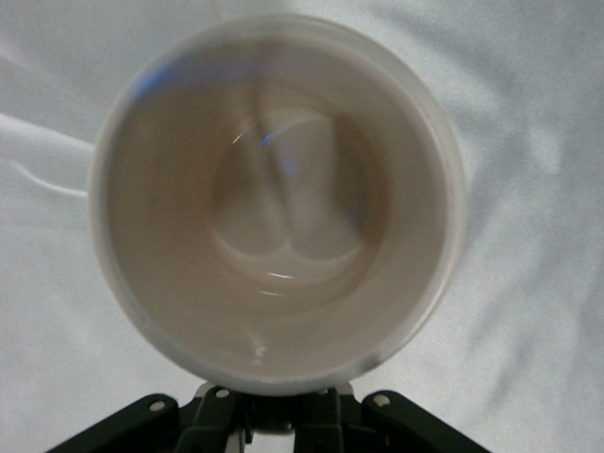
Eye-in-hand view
What's the z-distance of the white mug at pixel 274,198 from the camera (millimetres)? Leave out the unit.

172

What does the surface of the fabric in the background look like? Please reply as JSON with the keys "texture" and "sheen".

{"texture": "smooth with soft wrinkles and folds", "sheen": "slightly shiny, like satin"}

what is distance of point 124,340 to the camera
Use millimetres. Leave out the unit.

191

What's the distance from my viewpoint to point 198,250 (millimetres)? Leave out the unit.

149

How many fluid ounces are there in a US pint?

There are 16 US fluid ounces in a US pint.

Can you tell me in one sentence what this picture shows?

It is a view from above into a pale, round cup held at its rim by a black gripper, over a silvery-white cloth.

Compare the depth of point 88,323 and point 400,125; which is closer to the camera?

point 400,125

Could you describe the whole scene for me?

A light-coloured, cup-like container fills the middle of the view, seen from above so that its inside is visible, with some bluish and white reflections. Black gripper fingers reach in from the bottom edge to its rim. Behind it is a wrinkled, silvery-white fabric.

